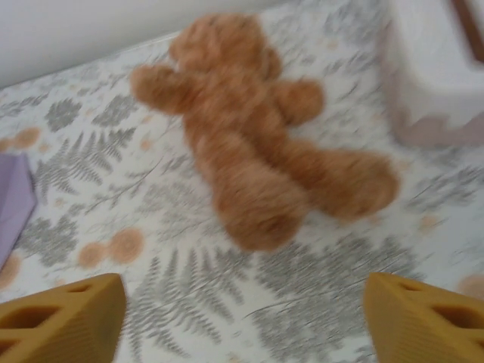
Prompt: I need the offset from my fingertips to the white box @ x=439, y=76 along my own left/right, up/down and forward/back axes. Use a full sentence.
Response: Reaching the white box means the fingers travel 16.5 centimetres right, 4.1 centimetres up and 19.4 centimetres forward.

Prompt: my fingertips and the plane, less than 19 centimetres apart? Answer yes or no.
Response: No.

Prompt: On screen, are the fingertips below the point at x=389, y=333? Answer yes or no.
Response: No.

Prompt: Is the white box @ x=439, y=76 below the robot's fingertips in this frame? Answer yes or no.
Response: No.

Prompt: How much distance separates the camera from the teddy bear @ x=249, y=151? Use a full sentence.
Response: The estimated depth of the teddy bear from the camera is 23.7 centimetres.

